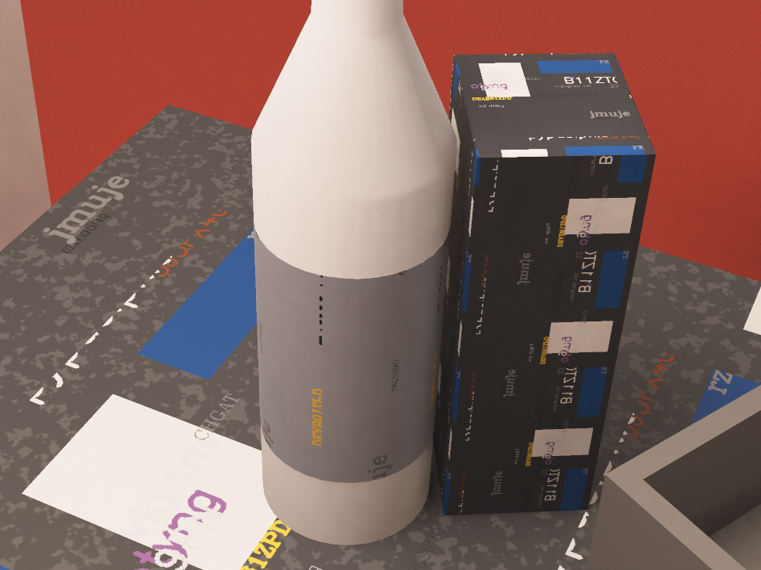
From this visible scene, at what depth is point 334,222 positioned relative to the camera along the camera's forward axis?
1.592 feet

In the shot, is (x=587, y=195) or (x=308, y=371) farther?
(x=308, y=371)

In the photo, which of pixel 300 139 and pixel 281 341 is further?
pixel 281 341

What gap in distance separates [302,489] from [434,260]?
0.127 meters

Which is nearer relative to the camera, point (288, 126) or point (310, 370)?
point (288, 126)

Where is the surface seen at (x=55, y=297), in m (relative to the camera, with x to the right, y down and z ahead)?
(-0.170, 0.006, 0.718)

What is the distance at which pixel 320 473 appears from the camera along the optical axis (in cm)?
56.9

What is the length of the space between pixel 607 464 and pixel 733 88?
216.2cm

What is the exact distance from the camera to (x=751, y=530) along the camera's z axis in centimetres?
60.7

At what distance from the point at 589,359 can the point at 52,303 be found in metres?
0.301

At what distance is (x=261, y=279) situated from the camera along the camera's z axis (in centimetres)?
52.9

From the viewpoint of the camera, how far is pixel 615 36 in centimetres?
281.2

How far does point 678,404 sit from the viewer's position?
0.671 meters

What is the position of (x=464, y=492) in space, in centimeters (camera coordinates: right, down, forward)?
(3.7, 9.1, 60.1)

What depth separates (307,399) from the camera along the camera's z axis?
545 mm

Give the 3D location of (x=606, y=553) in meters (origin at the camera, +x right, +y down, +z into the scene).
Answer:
(0.091, 0.108, 0.552)

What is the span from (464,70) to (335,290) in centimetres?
10.2

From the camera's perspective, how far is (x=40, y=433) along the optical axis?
642 millimetres

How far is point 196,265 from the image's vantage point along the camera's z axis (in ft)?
2.433

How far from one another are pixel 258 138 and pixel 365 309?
0.246 ft

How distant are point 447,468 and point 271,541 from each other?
83mm
